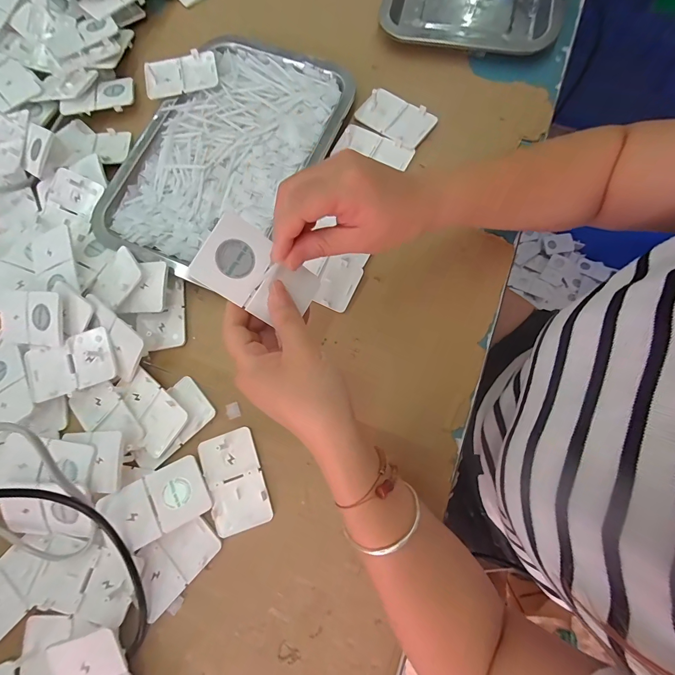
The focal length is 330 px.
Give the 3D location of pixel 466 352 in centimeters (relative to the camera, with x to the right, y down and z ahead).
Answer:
(12.7, 1.5, 32.2)

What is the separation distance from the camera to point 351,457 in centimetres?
21.4

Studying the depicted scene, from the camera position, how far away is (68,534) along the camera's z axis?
291 millimetres

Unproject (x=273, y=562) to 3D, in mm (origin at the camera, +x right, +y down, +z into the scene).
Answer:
(-56, 200, 289)

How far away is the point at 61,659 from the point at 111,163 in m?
0.486

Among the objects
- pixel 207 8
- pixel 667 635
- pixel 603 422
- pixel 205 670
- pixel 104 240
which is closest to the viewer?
pixel 667 635

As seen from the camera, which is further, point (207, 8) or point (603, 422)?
point (207, 8)

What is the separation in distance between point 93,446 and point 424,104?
501 millimetres

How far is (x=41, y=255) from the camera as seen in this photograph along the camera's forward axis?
13.75 inches

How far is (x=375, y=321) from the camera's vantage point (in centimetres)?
33.3

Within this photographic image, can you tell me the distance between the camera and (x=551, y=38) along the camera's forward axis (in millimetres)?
373

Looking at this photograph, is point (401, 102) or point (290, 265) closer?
point (290, 265)

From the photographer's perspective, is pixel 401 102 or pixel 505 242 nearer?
pixel 505 242

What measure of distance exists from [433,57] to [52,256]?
1.609 feet

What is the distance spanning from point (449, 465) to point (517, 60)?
463 millimetres

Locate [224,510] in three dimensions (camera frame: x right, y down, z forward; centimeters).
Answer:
(-10.2, 15.7, 29.7)

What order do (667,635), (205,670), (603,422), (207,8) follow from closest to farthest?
(667,635) < (603,422) < (205,670) < (207,8)

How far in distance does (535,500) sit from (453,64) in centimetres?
47.0

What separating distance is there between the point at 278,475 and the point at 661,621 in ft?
0.839

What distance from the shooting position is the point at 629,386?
0.638ft

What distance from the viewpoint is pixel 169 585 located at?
288 mm

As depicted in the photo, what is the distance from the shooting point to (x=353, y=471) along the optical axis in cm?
21.2

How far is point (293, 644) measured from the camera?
0.902 feet
